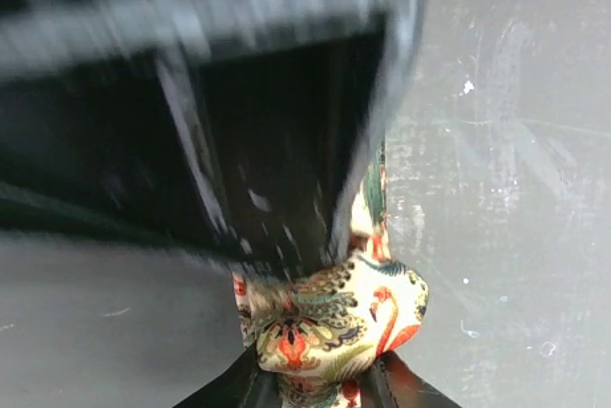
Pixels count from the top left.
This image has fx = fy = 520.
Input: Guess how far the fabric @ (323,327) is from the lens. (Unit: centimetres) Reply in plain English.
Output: Measured from the camera, the fabric is 11.4 centimeters away.
